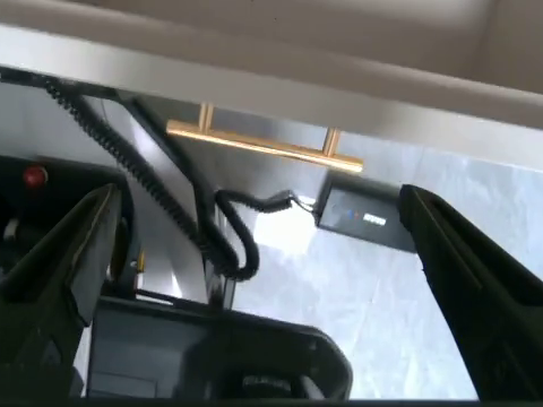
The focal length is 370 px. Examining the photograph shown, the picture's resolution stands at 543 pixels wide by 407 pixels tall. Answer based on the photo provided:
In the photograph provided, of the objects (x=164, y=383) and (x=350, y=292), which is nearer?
(x=164, y=383)

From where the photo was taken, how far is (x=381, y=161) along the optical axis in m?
0.73

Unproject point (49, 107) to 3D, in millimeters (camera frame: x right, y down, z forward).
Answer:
(-295, -127, 461)

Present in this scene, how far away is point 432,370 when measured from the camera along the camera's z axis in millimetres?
886

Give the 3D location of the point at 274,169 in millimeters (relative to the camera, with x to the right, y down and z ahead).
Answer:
(4, -67, 723)

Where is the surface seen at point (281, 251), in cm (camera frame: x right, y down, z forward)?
(1.8, 10.1, 78.6)

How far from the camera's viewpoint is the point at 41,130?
0.47 meters

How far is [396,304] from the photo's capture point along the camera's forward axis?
828 millimetres

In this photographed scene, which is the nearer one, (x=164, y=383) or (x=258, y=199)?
(x=164, y=383)

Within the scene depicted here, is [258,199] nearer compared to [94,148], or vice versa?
[94,148]

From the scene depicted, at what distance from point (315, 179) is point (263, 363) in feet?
1.55

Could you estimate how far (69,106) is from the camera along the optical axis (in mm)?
437

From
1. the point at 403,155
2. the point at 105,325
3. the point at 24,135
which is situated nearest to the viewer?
the point at 105,325

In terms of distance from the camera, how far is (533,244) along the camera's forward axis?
0.78 m

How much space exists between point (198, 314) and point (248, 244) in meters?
0.29

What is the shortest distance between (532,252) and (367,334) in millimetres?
368

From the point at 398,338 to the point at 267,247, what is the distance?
36.8 centimetres

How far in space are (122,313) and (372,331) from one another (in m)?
0.68

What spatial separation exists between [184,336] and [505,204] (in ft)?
2.27

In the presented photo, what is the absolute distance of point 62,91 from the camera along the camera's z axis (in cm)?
43.5

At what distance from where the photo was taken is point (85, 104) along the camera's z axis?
440 mm

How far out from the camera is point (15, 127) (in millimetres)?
467

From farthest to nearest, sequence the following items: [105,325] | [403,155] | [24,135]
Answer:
[403,155], [24,135], [105,325]
